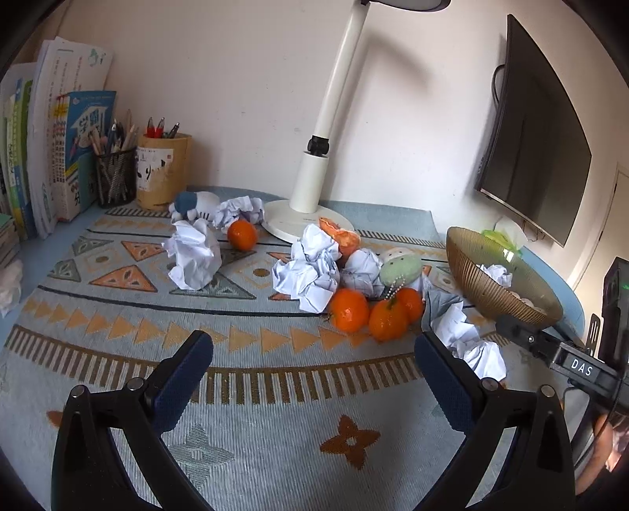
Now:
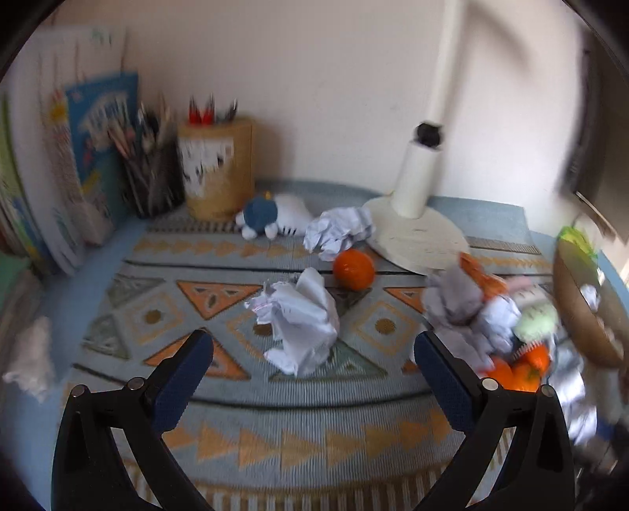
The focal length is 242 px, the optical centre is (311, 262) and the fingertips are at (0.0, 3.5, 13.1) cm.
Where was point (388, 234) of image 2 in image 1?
[279, 219]
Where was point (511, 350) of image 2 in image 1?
[378, 294]
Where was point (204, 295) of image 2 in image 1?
[139, 248]
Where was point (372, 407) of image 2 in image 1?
[239, 316]
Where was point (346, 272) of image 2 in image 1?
[235, 235]
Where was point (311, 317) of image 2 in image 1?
[196, 241]
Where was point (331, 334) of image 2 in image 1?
[210, 257]
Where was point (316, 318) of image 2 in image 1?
[199, 242]
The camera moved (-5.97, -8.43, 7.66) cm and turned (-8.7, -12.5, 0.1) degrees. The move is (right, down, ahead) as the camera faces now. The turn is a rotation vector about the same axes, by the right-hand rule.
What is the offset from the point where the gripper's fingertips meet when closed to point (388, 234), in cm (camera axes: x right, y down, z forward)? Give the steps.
In image 1: (279, 219)
Lens distortion: too large to triangulate
Depth by eye ≈ 26.8 cm
Right of the camera ≈ 8.9 cm
Down from the camera ≈ -3.3 cm
Offset = (right, down, depth) - fingertips = (8.9, -3.3, 26.8) - (0.0, 3.5, 13.1) = (8.9, -6.8, 13.7) cm
If I closed now, would that point be between the fingertips? no
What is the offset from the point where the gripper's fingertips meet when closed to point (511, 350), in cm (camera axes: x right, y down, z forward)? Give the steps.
In image 1: (378, 294)
Lens distortion: too large to triangulate
Depth by eye ≈ 15.8 cm
Right of the camera ≈ 18.7 cm
Down from the camera ≈ 8.2 cm
Offset = (right, down, depth) - fingertips = (18.7, 8.2, 15.8) - (0.0, 3.5, 13.1) = (18.7, 4.7, 2.7) cm
If I closed now, would that point be between the fingertips? no
